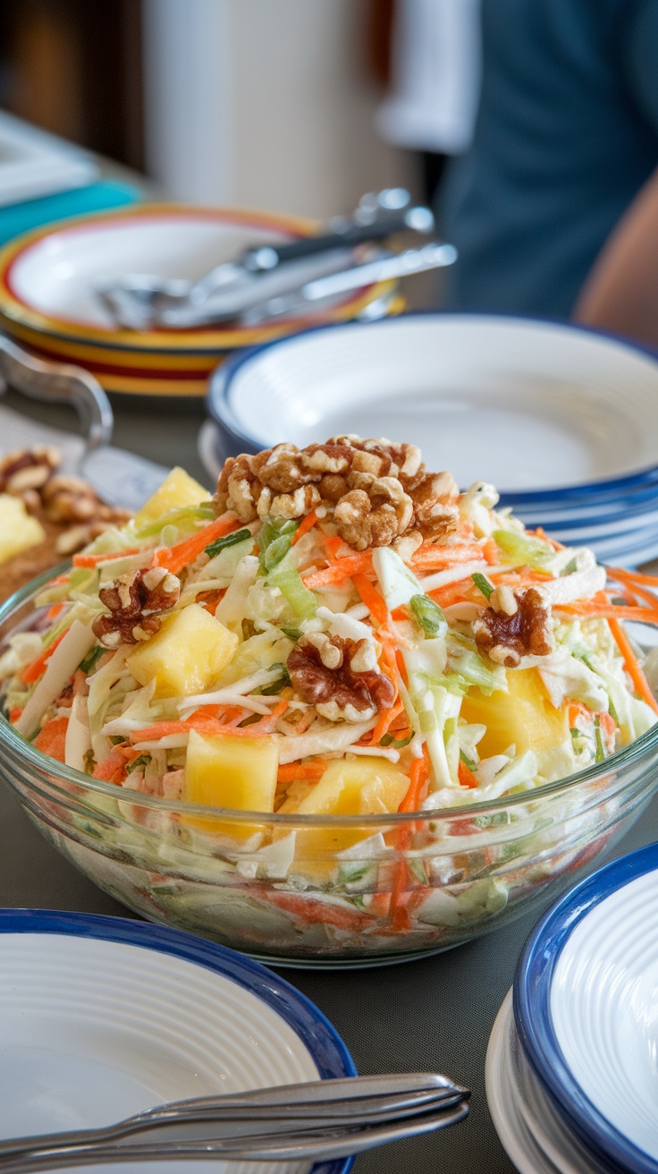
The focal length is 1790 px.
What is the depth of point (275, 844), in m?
0.522
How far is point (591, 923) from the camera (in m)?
0.526
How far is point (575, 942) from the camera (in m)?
0.518
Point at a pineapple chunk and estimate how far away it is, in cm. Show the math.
Pixel: (350, 800)
Edge pixels: (297, 843), (393, 764)
Span in the image = √((393 − 297)² + (843 − 764)²) = 124 px
Real span ≈ 3.8 cm
Distance from the camera = focal length × real span ÷ span in the image = 1790 × 3.8 ÷ 124 = 54.9 cm
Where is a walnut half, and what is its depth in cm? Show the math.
Pixel: (339, 677)
Edge pixels: (292, 650), (390, 707)
Span in the image = √((390 − 292)² + (707 − 650)²) = 113 px
Real span ≈ 3.5 cm
Distance from the camera = focal length × real span ÷ span in the image = 1790 × 3.5 ÷ 113 = 55.4 cm
